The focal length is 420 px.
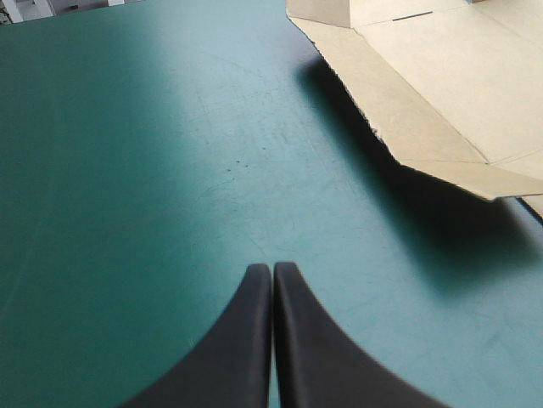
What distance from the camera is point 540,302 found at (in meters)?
0.281

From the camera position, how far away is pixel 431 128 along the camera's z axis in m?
0.390

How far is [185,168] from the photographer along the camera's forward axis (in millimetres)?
396

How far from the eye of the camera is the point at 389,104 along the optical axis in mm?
400

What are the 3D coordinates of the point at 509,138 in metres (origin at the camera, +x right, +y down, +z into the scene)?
(0.222, -0.040, 0.390)

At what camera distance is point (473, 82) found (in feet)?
1.503

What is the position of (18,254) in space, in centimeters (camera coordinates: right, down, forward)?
(-20.0, 5.7, 33.9)

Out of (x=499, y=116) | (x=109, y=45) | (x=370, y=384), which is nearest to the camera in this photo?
(x=370, y=384)

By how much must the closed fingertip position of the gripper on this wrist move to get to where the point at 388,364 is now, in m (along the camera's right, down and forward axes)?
(0.072, 0.080, 0.140)

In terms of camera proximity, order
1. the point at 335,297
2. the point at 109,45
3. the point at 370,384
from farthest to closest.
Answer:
1. the point at 109,45
2. the point at 335,297
3. the point at 370,384

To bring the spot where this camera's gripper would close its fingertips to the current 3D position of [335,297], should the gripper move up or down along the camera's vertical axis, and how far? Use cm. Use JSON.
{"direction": "down", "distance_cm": 4.8}

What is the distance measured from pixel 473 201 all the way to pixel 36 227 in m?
0.364

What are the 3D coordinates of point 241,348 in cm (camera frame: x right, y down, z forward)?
(-0.5, 2.9, 7.5)

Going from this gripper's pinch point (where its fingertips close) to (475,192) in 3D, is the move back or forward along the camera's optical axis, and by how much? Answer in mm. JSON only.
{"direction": "forward", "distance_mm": 141}

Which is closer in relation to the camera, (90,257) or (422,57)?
(90,257)

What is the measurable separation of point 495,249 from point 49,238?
349 millimetres

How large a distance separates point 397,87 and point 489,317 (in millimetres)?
251

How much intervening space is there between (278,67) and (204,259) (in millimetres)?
285

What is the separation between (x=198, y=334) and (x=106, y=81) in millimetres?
361

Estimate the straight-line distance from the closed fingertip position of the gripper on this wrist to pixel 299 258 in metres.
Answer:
0.200

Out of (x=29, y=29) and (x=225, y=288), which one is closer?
(x=225, y=288)

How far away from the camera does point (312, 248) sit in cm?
32.3

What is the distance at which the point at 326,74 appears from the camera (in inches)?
19.56

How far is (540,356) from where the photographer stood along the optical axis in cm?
25.7

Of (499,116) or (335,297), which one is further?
(499,116)

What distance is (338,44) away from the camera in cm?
48.7

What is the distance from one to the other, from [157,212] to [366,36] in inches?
14.25
